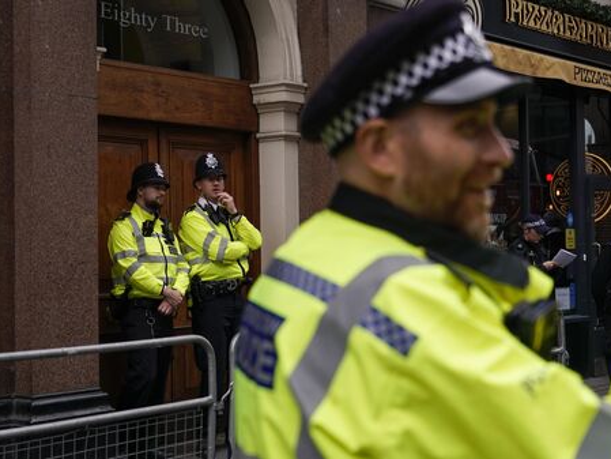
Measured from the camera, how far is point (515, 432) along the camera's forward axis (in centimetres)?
158

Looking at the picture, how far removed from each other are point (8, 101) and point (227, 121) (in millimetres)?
2280

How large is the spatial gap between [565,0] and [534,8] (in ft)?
2.20

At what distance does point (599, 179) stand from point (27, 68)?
27.5 ft

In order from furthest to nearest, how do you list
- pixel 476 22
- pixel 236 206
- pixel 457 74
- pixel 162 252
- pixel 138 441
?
pixel 476 22, pixel 236 206, pixel 162 252, pixel 138 441, pixel 457 74

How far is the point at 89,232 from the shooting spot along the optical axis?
7.42 m

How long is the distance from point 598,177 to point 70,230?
319 inches

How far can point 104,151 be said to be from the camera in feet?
27.2

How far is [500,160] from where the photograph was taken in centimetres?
179

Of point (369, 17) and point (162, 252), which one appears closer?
point (162, 252)

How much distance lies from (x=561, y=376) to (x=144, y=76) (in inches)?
279

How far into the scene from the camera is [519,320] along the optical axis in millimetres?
1782

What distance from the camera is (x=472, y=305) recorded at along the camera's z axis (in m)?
1.69

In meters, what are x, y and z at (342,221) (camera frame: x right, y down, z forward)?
(0.06, -0.01, 1.86)

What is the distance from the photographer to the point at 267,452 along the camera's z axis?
1807mm

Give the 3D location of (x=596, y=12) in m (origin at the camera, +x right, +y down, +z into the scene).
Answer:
(3.27, -2.43, 13.20)

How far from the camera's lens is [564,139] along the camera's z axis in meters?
13.4

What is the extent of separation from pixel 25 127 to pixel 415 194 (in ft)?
18.6

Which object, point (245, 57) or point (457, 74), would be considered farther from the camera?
point (245, 57)

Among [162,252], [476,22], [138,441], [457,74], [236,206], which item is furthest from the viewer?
[476,22]

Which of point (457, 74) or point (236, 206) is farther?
point (236, 206)

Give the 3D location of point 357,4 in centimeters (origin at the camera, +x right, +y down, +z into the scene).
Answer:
(43, -187, 980)

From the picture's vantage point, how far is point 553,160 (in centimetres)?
1327
